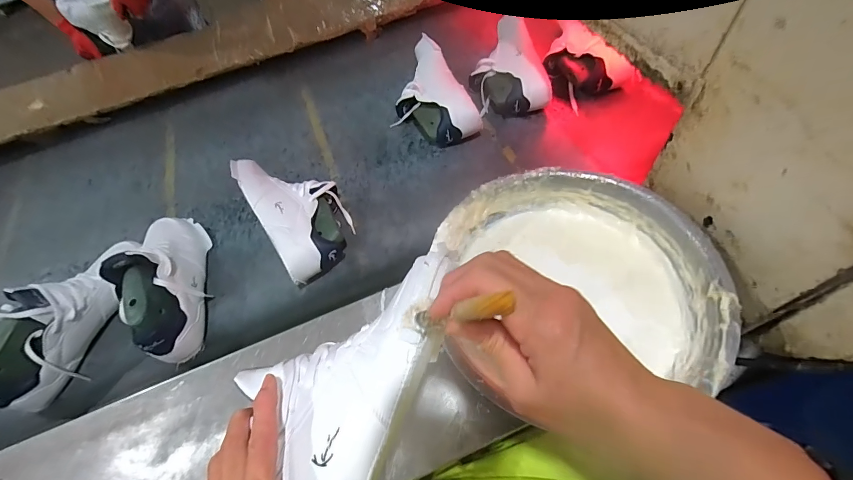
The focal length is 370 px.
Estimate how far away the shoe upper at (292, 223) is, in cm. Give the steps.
Endpoints: (236, 159), (309, 283)
Actual span: about 24.8 cm
Apparent span = sqrt((309 - 236)^2 + (283 - 159)^2) = 144 px
Distance = focal length * actual span / apparent span = 370 * 24.8 / 144 = 63.7 cm
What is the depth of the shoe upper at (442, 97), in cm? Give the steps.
Endpoints: (424, 32), (392, 127)
Actual span: about 20.7 cm
Apparent span = sqrt((424 - 392)^2 + (127 - 32)^2) = 100 px
Distance = focal length * actual span / apparent span = 370 * 20.7 / 100 = 76.6 cm
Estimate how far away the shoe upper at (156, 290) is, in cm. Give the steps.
Endpoints: (165, 217), (165, 362)
Actual span: about 23.1 cm
Apparent span = 362 - 217 = 145 px
Distance = focal length * actual span / apparent span = 370 * 23.1 / 145 = 58.9 cm
